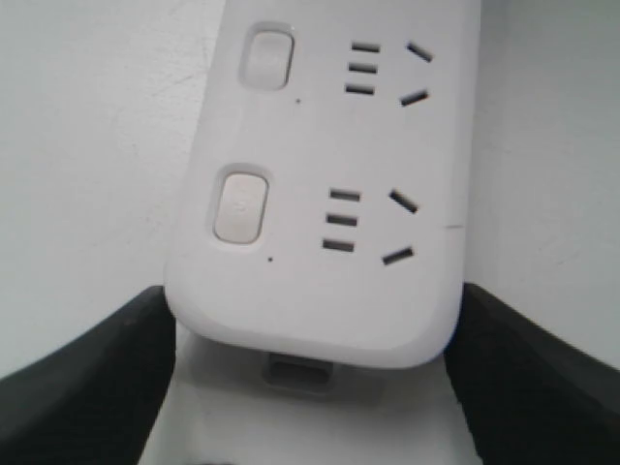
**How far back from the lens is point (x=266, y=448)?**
Approximately 5.0 inches

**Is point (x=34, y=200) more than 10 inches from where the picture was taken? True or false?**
False

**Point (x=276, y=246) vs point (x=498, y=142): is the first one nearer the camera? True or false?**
True

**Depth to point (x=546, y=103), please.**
Approximately 6.2 inches

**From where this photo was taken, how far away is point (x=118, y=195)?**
Approximately 5.8 inches

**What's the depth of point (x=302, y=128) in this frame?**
Approximately 4.5 inches

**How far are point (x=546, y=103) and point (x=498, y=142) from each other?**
Approximately 0.9 inches

